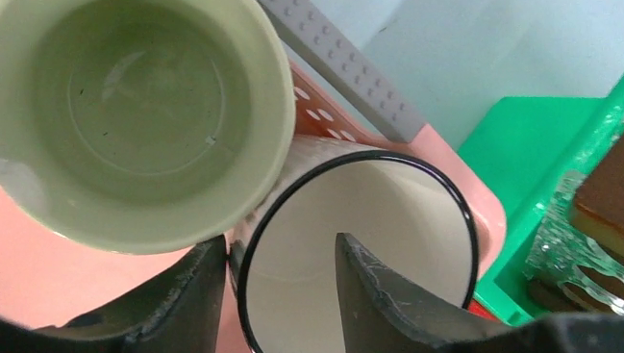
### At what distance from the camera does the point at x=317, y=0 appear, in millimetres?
212 millimetres

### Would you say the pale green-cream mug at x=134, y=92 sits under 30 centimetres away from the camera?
yes

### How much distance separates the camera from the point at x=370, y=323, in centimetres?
8.5 centimetres

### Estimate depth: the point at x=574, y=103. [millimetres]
212 millimetres

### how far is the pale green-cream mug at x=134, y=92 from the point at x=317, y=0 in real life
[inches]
4.0 inches

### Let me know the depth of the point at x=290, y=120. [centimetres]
12.9 centimetres

